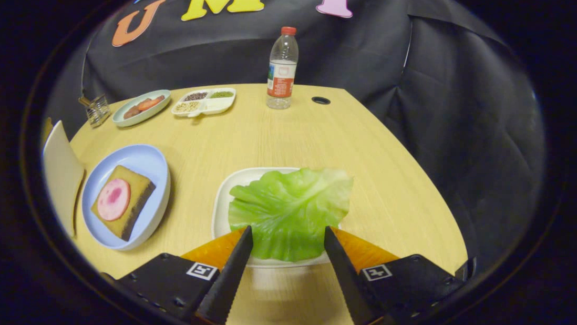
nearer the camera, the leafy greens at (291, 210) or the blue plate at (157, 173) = leafy greens
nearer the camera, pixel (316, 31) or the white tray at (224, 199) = white tray at (224, 199)
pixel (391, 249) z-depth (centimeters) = 15
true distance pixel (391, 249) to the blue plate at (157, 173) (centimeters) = 34
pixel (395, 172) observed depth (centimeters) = 26
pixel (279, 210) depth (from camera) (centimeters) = 16
